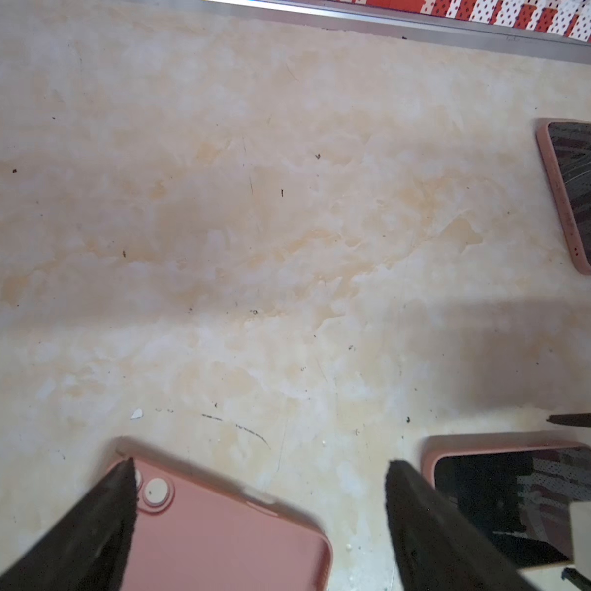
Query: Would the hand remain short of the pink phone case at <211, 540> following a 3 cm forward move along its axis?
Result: yes
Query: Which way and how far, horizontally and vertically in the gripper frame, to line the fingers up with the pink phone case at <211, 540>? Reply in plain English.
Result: It's 3.1 cm left and 13.3 cm down in the gripper's frame.
